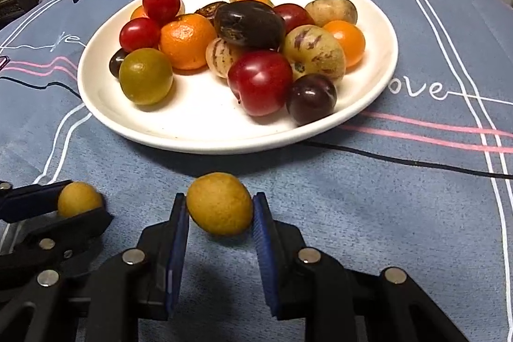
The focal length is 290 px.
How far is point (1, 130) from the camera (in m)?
0.223
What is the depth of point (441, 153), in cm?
13.7
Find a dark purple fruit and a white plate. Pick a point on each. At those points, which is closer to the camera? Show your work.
Dark purple fruit: pixel (312, 95), depth ≈ 14.2 cm
White plate: pixel (200, 118), depth ≈ 18.7 cm
Compare the depths: 14.2 < 18.7
Closer to the camera: dark purple fruit
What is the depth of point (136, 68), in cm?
17.9
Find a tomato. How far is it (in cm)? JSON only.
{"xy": [138, 33], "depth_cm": 19.4}
